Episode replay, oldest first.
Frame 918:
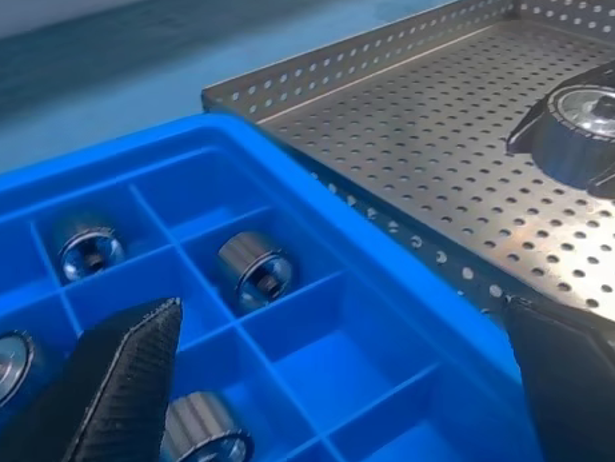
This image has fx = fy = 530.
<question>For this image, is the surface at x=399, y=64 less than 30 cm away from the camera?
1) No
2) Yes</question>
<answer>1</answer>
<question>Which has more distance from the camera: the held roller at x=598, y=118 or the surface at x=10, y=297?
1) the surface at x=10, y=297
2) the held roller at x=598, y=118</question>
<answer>1</answer>
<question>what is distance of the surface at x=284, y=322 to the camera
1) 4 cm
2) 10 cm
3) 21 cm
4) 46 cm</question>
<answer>3</answer>
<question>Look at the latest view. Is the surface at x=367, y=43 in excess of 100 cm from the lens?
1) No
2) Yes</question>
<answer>1</answer>
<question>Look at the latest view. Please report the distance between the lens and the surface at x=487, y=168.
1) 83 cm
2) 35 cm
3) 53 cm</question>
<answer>2</answer>
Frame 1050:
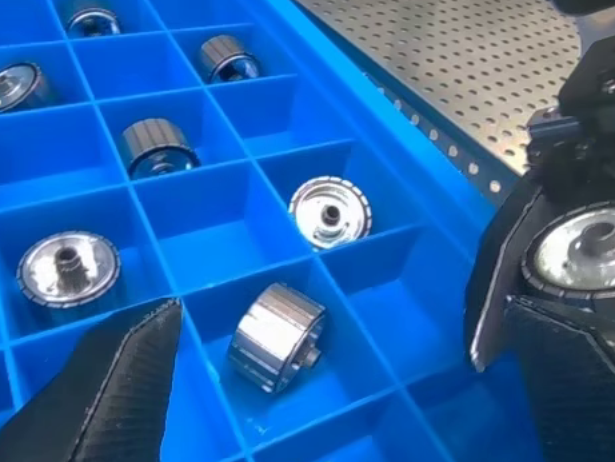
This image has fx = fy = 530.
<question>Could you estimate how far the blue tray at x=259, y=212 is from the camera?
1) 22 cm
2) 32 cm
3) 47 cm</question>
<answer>1</answer>
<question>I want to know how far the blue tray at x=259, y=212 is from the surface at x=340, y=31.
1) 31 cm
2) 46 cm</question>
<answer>1</answer>
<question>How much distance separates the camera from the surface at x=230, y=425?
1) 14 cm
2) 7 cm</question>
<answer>1</answer>
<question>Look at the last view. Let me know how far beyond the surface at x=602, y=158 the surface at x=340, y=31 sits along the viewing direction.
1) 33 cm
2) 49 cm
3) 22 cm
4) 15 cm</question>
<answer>1</answer>
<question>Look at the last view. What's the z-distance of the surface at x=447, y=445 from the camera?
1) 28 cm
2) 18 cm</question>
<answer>2</answer>
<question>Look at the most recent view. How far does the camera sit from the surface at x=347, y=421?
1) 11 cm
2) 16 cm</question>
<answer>2</answer>
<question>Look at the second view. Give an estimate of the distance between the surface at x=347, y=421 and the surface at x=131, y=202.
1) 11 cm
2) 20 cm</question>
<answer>1</answer>
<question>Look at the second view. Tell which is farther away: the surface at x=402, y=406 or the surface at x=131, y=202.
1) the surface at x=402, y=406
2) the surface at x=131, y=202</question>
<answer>2</answer>
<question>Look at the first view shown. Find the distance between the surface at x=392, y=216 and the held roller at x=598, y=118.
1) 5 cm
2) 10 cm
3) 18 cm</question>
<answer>2</answer>
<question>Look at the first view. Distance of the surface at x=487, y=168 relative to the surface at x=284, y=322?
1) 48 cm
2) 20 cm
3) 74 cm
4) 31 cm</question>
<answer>2</answer>
